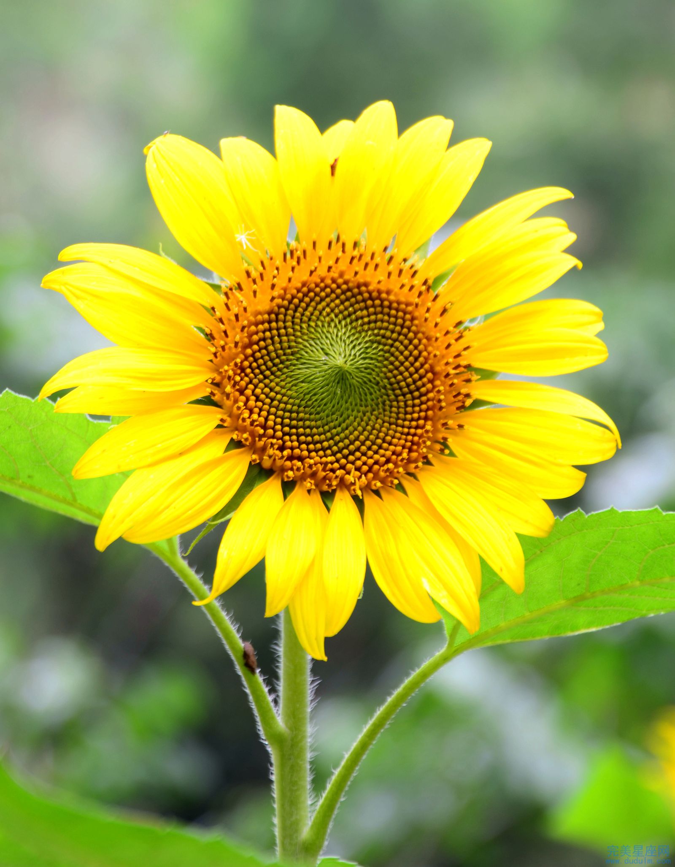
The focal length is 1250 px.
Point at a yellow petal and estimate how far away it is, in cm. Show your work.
Position in the image: (132, 370)
Edge pixels: (43, 386), (211, 367)
Apparent size = sqrt((211 - 43)**2 + (386 - 367)**2) = 169 px
Physical size ~ 4.2 cm
Depth = focal length * physical size / apparent size = 1250 * 4.2 / 169 = 31.1 cm
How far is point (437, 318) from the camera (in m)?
0.36
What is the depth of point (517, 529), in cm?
31.1
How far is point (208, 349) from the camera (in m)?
0.34
